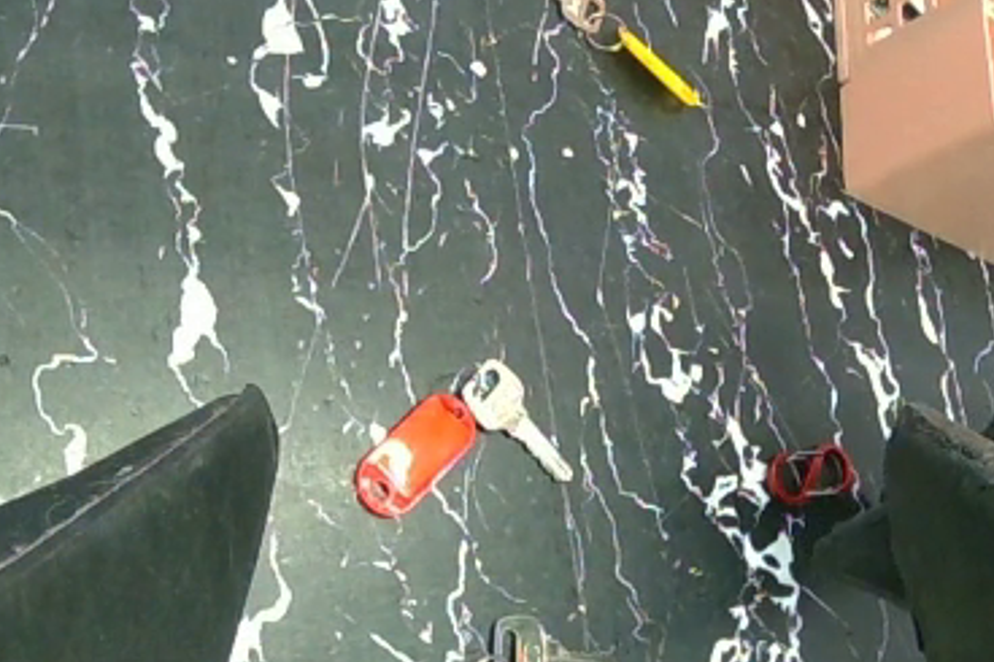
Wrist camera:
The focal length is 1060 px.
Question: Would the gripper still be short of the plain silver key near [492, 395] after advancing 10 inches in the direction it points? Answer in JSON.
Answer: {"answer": false}

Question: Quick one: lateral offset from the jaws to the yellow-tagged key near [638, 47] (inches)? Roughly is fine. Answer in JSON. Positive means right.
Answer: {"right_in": 1}

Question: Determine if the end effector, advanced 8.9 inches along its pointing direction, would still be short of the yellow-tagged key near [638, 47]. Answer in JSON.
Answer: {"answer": true}

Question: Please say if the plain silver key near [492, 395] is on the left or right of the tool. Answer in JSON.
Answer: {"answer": "left"}

